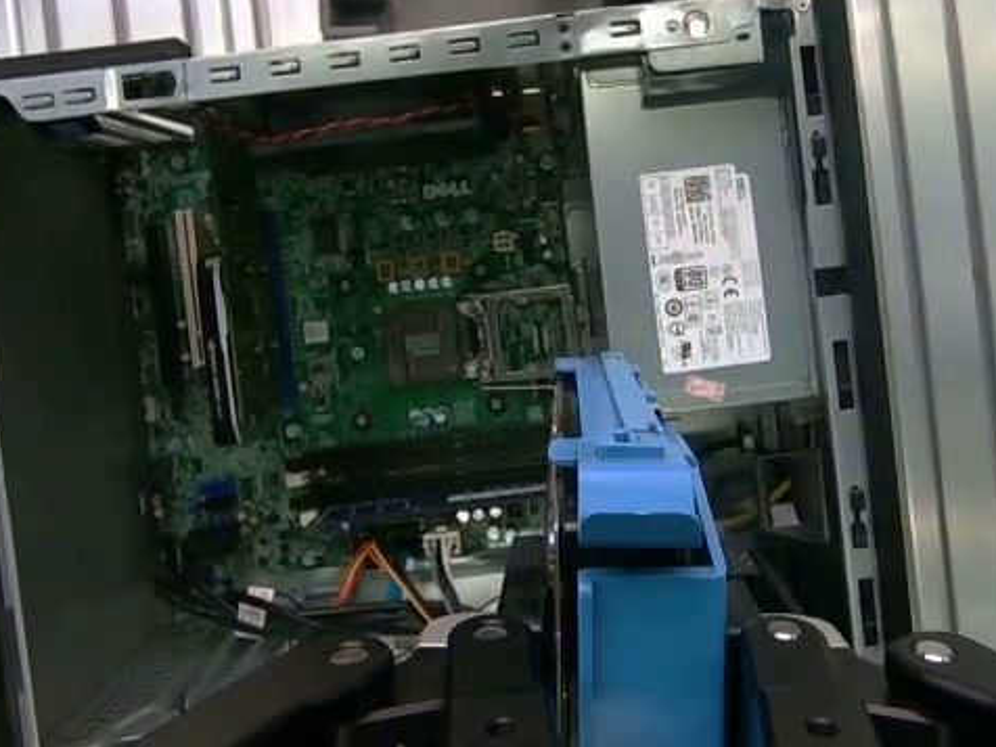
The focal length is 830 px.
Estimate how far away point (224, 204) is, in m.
0.395
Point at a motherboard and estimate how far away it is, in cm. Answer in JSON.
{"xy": [356, 329], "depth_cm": 46.0}
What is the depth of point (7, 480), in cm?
30.8
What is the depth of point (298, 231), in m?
0.459
